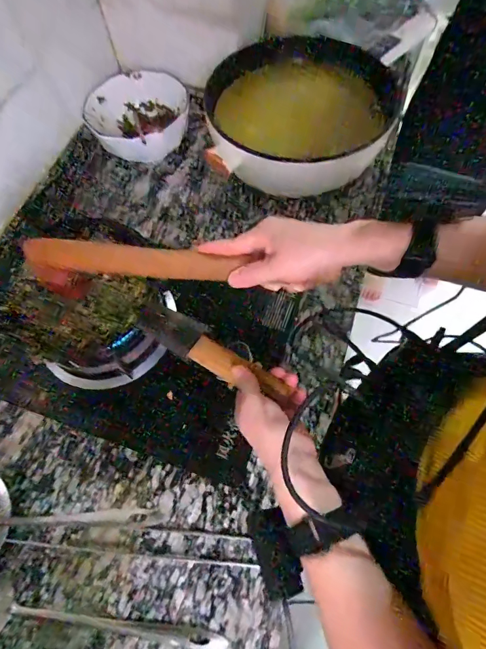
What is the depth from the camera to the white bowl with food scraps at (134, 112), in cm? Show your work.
Opposite edges: (82, 115), (188, 115)
Actual size parallel to the image plane ≈ 21.2 cm
Size in pixels = 188 - 82 = 106 px
Focal length ≈ 370 px
Distance = focal length · actual size / size in pixels = 370 · 21.2 / 106 = 74.0 cm
